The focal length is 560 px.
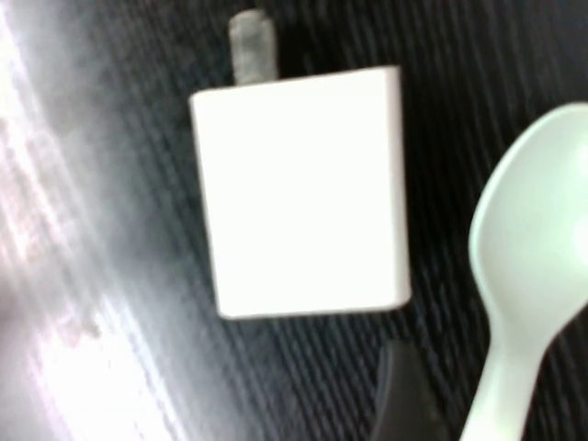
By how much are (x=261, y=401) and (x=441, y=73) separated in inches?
4.53

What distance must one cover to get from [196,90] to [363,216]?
0.07 metres

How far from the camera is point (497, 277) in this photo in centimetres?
16.0

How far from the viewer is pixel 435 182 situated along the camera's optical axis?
0.16 metres

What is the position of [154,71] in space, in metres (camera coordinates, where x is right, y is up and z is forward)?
(-0.040, 0.047, 0.164)

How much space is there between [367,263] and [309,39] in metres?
0.07

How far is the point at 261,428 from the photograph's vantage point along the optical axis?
18.6 cm

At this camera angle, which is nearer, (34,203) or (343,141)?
(343,141)

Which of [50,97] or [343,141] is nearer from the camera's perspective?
[343,141]

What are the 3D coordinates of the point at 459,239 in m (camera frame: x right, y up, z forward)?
(0.049, -0.002, 0.163)

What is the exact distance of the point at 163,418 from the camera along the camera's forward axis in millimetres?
190

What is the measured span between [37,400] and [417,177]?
150 mm

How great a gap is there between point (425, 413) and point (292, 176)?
0.06 metres

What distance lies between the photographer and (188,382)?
186 millimetres

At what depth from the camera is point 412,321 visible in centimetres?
17.0

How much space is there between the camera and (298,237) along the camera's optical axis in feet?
0.44

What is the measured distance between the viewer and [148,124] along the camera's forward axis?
16.8cm

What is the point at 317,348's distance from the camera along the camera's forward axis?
17.4 centimetres

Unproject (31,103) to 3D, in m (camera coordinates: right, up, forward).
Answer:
(-0.080, 0.040, 0.172)

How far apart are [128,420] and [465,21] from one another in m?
0.16
